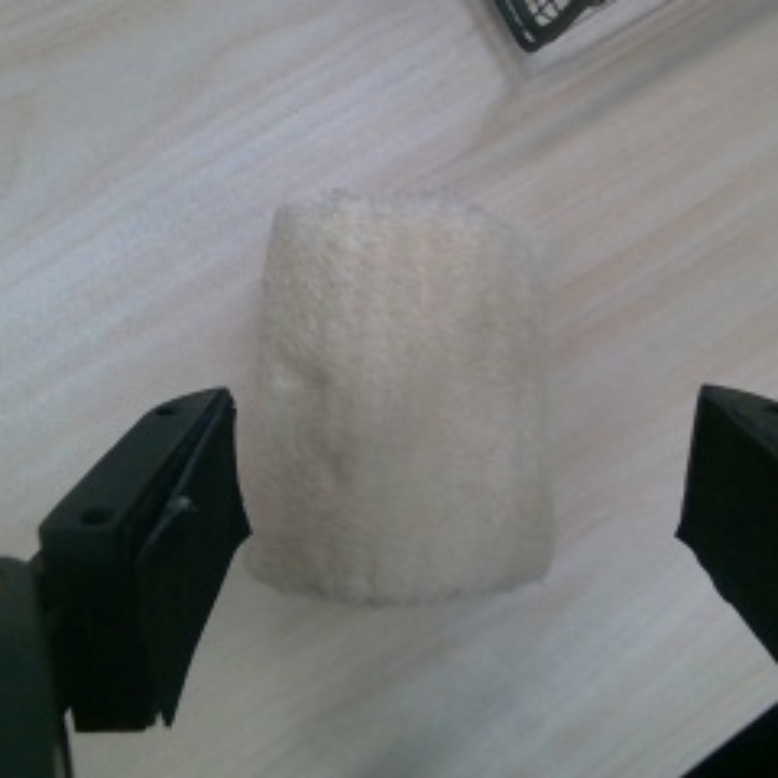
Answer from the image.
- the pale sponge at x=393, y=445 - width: 0.059 m
